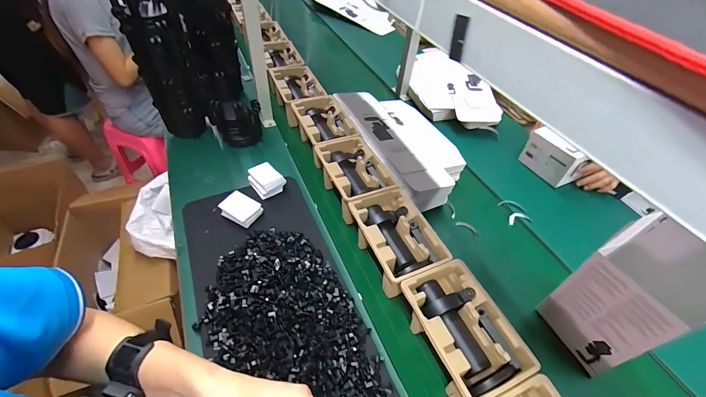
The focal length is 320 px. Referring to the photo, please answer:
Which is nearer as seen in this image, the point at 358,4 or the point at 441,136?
the point at 441,136

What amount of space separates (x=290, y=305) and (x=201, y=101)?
678 millimetres

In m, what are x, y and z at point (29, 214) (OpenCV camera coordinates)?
(-1.432, 0.071, 1.400)

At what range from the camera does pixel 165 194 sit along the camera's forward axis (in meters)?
1.229

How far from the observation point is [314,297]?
0.641 meters

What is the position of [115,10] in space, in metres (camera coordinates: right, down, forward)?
(-0.547, -0.432, 0.728)

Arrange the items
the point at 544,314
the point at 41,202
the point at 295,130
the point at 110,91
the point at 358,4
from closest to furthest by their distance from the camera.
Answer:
the point at 544,314, the point at 295,130, the point at 110,91, the point at 41,202, the point at 358,4

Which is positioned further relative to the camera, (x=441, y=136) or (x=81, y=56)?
(x=81, y=56)

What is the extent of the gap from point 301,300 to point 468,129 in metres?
0.881

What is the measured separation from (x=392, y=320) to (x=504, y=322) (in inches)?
8.78

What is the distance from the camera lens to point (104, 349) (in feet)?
1.045

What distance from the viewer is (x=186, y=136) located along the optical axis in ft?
3.321

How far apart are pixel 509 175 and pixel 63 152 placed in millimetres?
2403

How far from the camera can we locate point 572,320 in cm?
61.9

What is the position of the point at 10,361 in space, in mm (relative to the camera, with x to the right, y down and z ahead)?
(-266, 126, 245)

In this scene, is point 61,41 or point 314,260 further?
point 61,41

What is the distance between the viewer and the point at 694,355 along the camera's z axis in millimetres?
644

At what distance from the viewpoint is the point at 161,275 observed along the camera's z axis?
109.4cm

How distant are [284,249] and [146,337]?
1.302 feet

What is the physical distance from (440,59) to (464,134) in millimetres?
358

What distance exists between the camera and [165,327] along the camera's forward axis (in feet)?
1.080

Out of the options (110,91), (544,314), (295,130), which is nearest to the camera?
(544,314)

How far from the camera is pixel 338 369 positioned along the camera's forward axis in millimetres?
554
